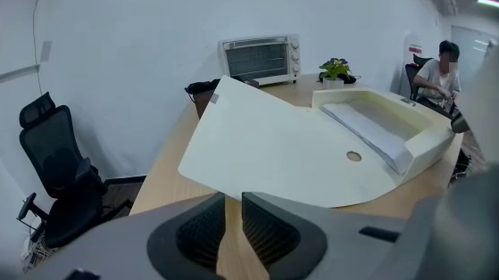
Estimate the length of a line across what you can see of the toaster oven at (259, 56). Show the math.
Real size ≈ 23.2 cm
Opposite edges: (258, 37), (261, 84)
Apparent size = √((261 − 258)² + (84 − 37)²) = 47 px
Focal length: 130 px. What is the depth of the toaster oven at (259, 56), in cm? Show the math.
Depth = focal length × real size / apparent size = 130 × 23.2 / 47 = 64.2 cm
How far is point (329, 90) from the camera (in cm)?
35.7
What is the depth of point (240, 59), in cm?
62.4
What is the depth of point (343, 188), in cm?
14.8
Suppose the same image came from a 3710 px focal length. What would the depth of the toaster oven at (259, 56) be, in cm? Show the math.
Depth = focal length × real size / apparent size = 3710 × 23.2 / 47 = 1831.3 cm
